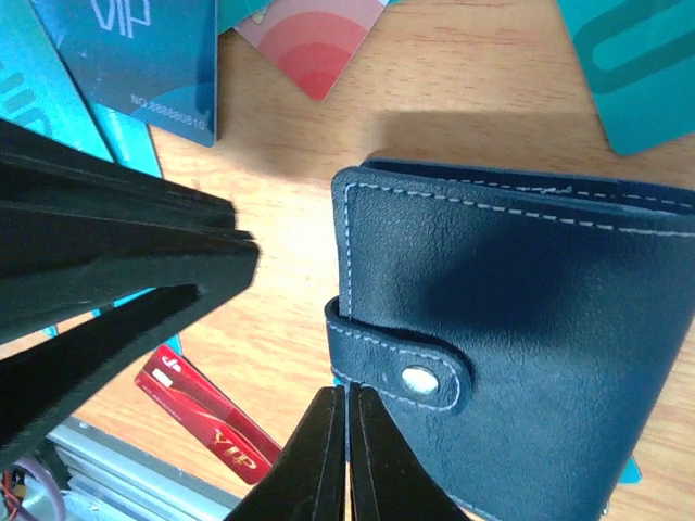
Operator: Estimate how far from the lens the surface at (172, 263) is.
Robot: 8.2 cm.
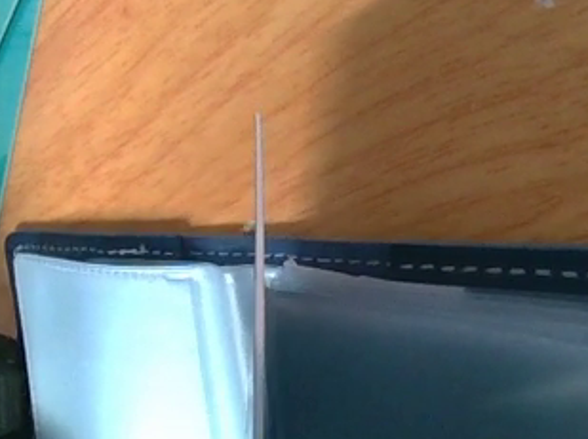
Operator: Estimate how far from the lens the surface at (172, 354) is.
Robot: 13.2 cm.
